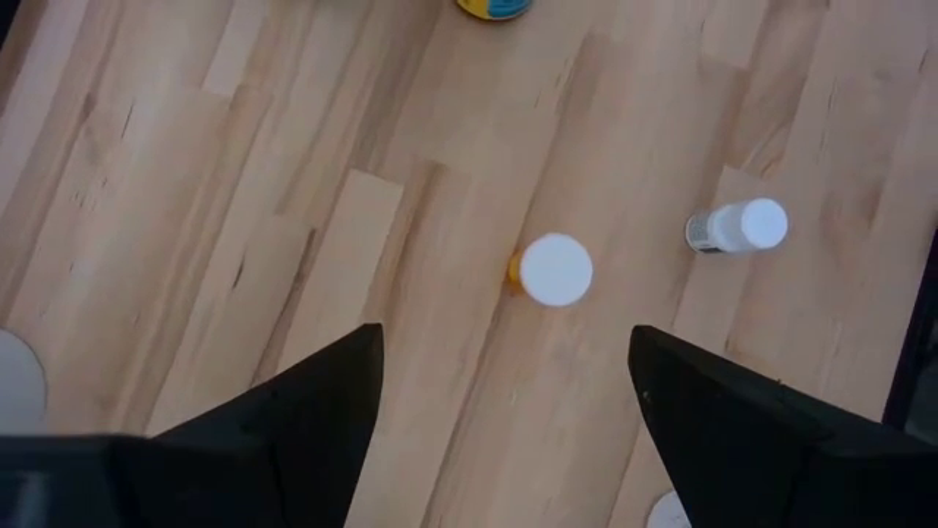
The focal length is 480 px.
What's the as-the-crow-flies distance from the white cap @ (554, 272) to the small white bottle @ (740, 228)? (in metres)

0.132 m

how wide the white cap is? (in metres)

0.045 m

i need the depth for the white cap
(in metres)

0.293 m

